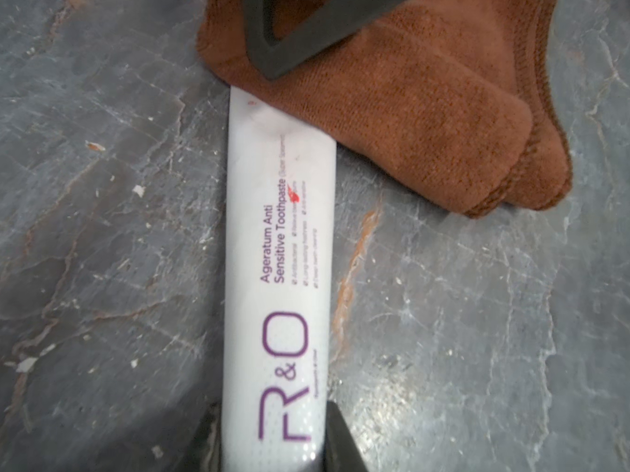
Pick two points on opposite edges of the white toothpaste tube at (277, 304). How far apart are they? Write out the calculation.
Physical span ≈ 3.2 cm
Opposite edges: (225, 303), (329, 306)
Span in the image = √((329 − 225)² + (306 − 303)²) = 104 px
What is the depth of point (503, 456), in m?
0.107
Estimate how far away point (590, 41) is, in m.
0.198
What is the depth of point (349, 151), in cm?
14.0
